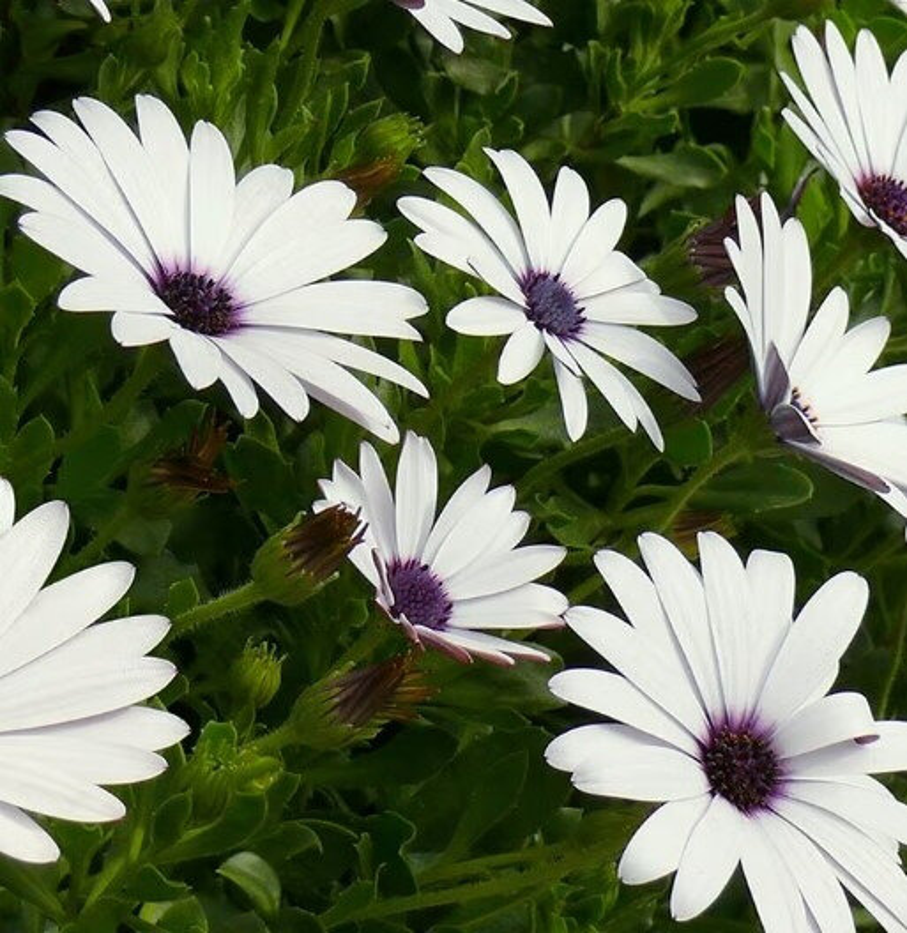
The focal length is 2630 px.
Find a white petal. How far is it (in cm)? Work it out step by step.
Position in the image: (814, 645)
Endpoints: (769, 720), (858, 576)
Size in pixels = sqrt((858 - 769)**2 + (720 - 576)**2) = 169 px
True size ~ 2.5 cm
Depth = focal length * true size / size in pixels = 2630 * 2.5 / 169 = 38.9 cm
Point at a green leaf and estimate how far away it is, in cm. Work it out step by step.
Position in the image: (755, 488)
Endpoints: (693, 497), (810, 483)
Size in pixels = sqrt((810 - 693)**2 + (497 - 483)**2) = 118 px
True size ~ 2.1 cm
Depth = focal length * true size / size in pixels = 2630 * 2.1 / 118 = 46.8 cm
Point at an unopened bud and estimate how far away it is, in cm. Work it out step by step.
Position in the image: (304, 553)
Endpoints: (260, 589), (358, 515)
Size in pixels = sqrt((358 - 260)**2 + (589 - 515)**2) = 123 px
True size ~ 1.7 cm
Depth = focal length * true size / size in pixels = 2630 * 1.7 / 123 = 36.3 cm
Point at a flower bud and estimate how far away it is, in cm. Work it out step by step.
Position in the image: (358, 704)
Endpoints: (294, 730), (421, 677)
Size in pixels = sqrt((421 - 294)**2 + (730 - 677)**2) = 138 px
True size ~ 2.0 cm
Depth = focal length * true size / size in pixels = 2630 * 2.0 / 138 = 38.1 cm
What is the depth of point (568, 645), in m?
0.481
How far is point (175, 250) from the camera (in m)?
0.396
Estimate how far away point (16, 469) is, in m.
0.407
